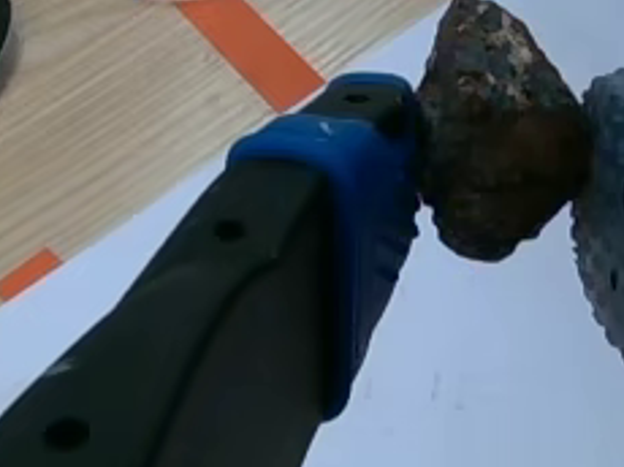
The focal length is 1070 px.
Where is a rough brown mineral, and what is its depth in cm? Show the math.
Location: (505, 126)
Opposite edges: (428, 125), (585, 120)
Span in pixels = √((585 - 428)² + (125 - 120)²) = 157 px
Real span ≈ 2.1 cm
Distance = focal length × real span / span in pixels = 1070 × 2.1 / 157 = 14.3 cm
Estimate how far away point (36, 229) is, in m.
0.31
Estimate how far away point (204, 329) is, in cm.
8.8
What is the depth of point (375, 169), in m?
0.12
